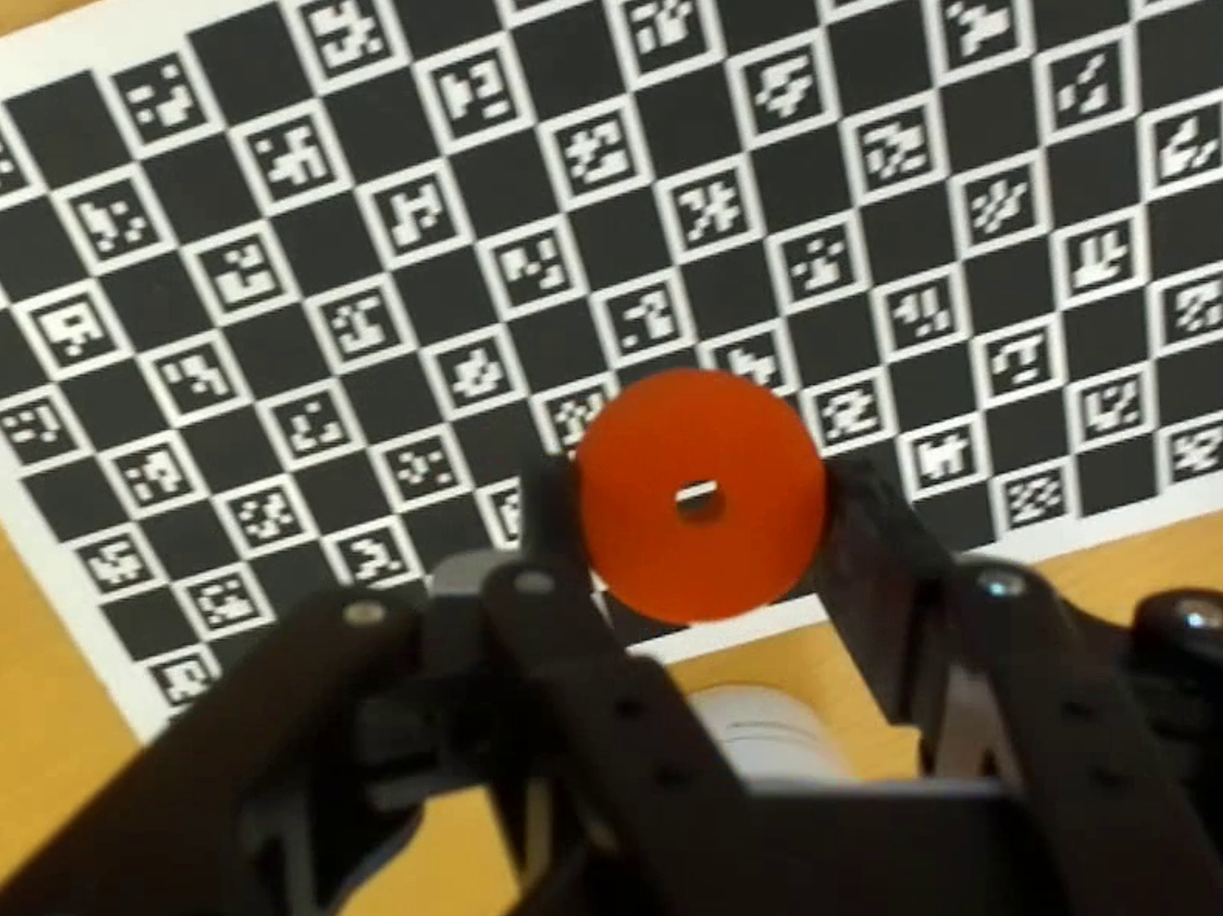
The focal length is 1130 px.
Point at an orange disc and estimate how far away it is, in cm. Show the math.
Location: (700, 463)
Edge pixels: (702, 372), (702, 621)
Apparent span = 621 − 372 = 249 px
Real span ≈ 3.6 cm
Depth = focal length × real span ÷ apparent span = 1130 × 3.6 ÷ 249 = 16.3 cm
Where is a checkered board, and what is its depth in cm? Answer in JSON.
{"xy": [776, 99], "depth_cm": 23.4}
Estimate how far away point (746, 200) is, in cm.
24.4
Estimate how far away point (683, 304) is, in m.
0.254
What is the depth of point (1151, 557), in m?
0.300
